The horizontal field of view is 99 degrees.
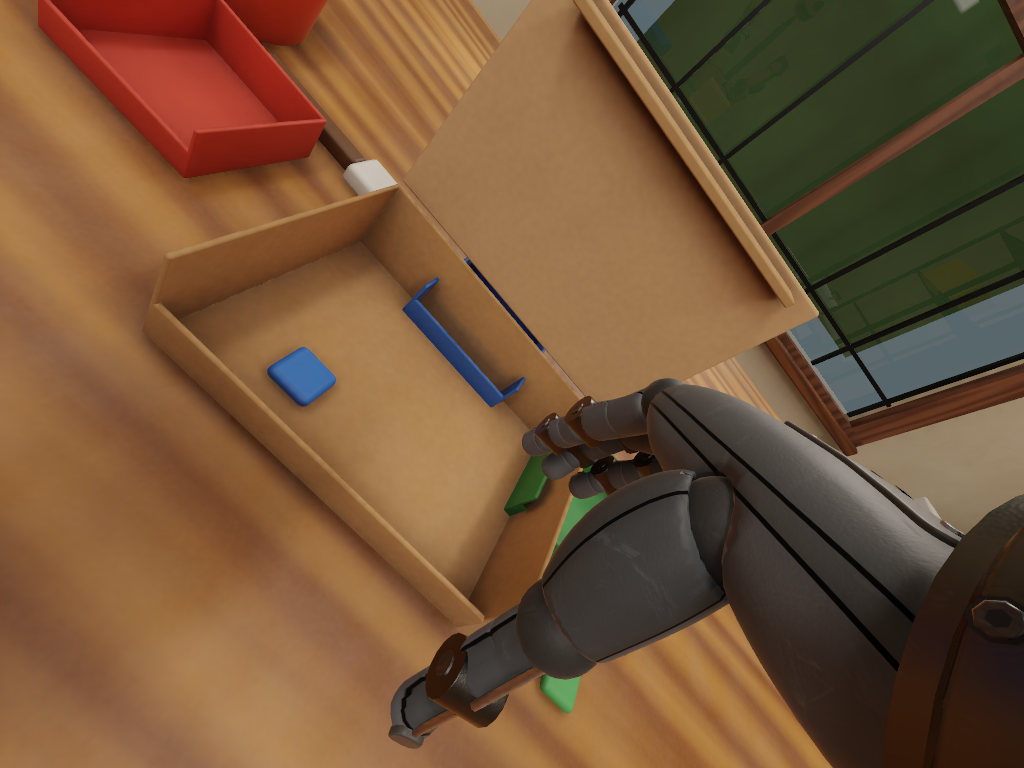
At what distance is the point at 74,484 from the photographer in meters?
0.168

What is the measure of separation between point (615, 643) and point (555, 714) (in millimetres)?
242

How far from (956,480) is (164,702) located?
8.797 ft

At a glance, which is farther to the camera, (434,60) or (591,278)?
(434,60)

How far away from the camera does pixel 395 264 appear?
32.4cm

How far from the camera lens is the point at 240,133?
256mm

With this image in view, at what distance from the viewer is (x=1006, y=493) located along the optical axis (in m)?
1.834

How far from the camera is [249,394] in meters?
0.200

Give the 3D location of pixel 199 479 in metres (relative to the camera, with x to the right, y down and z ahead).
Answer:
(-0.139, 0.043, 0.195)

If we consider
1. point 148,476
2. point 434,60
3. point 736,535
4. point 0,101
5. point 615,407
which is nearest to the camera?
point 736,535

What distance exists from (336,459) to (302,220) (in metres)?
0.127

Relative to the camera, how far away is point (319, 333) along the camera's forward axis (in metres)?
0.266

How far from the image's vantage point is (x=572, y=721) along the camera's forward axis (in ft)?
0.889

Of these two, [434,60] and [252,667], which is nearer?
[252,667]

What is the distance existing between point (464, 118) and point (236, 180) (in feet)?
0.495

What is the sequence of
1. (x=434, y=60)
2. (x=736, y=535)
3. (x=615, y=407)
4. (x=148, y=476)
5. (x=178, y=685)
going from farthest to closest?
(x=434, y=60), (x=148, y=476), (x=178, y=685), (x=615, y=407), (x=736, y=535)

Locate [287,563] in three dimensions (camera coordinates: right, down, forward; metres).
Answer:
(-0.105, 0.084, 0.204)

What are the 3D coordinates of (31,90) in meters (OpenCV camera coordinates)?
(-0.240, -0.147, 0.219)

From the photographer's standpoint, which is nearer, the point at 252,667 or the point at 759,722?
the point at 252,667

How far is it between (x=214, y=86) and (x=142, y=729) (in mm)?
358

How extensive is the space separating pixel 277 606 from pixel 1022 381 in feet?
7.718

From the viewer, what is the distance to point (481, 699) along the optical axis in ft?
0.304

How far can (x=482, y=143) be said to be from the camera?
0.848ft
